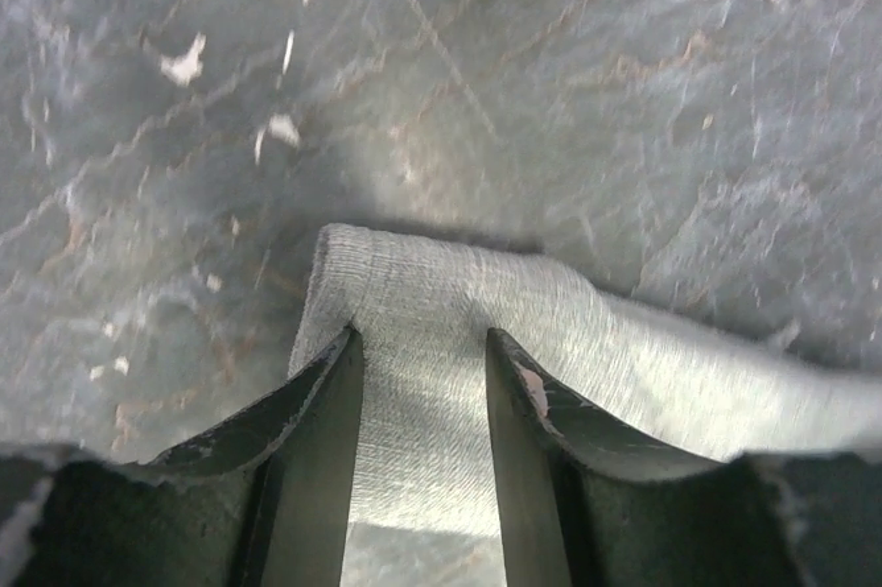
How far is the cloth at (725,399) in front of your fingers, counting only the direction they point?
6 millimeters
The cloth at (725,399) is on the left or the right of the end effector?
right
